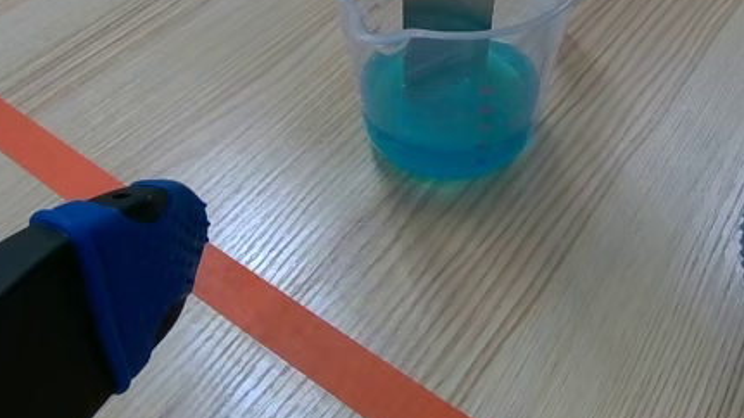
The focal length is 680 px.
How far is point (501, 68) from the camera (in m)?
0.238
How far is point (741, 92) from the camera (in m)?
0.316
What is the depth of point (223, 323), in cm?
24.2
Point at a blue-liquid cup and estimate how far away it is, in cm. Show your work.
Pixel: (453, 99)
Edges: (353, 56), (566, 14)
Size in pixels = sqrt((566 - 353)^2 + (56 - 14)^2) = 217 px
True size ≈ 7.7 cm
Depth = focal length * true size / size in pixels = 680 * 7.7 / 217 = 24.1 cm
